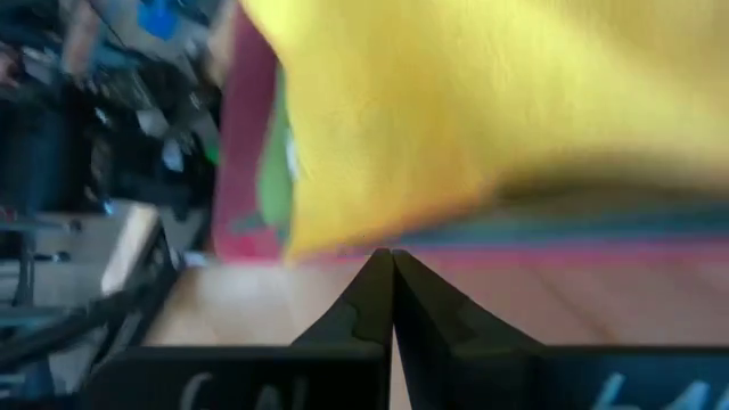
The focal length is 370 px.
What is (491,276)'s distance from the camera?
16.6 cm

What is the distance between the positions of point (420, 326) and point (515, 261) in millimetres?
102

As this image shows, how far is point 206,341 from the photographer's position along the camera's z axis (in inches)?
13.68

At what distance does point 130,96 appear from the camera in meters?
0.292

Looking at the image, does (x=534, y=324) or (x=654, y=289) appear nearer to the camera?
(x=654, y=289)

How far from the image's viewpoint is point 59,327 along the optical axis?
0.363 meters

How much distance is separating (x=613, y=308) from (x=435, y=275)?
0.091m

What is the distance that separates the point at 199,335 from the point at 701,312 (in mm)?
371

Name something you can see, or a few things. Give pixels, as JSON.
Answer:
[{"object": "yellow towel", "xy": [478, 103]}]

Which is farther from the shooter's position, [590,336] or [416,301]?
[590,336]

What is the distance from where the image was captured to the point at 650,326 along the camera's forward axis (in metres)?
0.125

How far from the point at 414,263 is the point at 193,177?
0.273 meters

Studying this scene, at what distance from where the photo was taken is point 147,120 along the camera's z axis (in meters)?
0.296

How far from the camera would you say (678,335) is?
0.120 metres

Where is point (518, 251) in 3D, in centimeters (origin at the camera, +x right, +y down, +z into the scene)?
(6.8, 2.0, 15.8)

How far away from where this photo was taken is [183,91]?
1.054ft

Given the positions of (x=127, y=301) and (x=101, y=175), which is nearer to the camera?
(x=101, y=175)

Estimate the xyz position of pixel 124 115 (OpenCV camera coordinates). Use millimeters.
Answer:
(-182, -68, 282)
